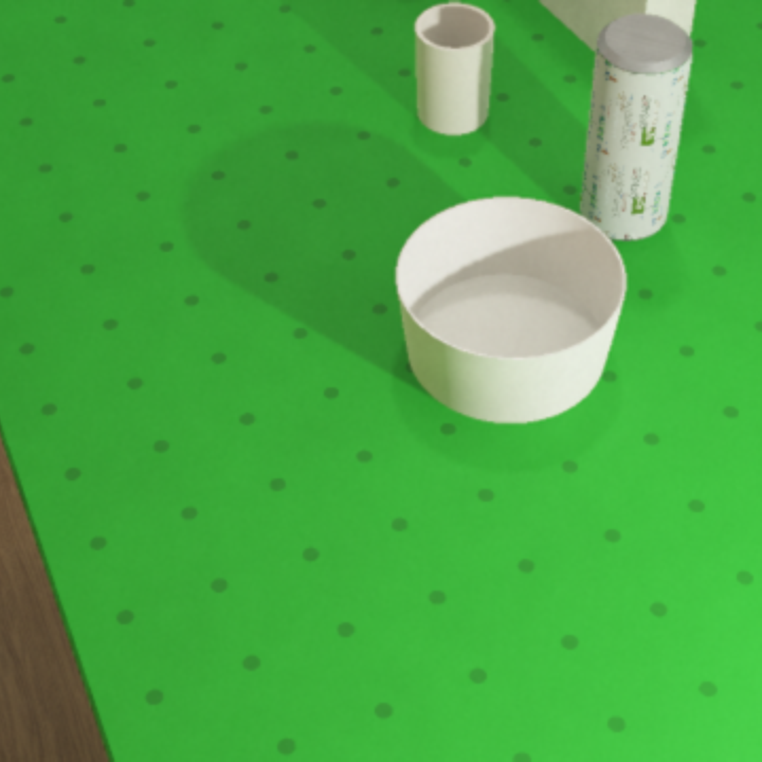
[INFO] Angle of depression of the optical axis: 48 degrees
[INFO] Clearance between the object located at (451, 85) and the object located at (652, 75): 9 cm
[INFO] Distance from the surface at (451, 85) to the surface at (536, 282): 15 cm
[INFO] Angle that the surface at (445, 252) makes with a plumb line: 6 degrees
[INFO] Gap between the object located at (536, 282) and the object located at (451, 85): 13 cm
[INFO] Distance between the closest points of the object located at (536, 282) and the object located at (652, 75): 5 cm
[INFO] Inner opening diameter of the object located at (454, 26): 4 cm
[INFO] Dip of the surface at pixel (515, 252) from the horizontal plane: 84 degrees
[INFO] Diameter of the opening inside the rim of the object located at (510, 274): 12 cm
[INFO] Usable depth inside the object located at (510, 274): 5 cm
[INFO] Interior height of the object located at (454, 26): 6 cm
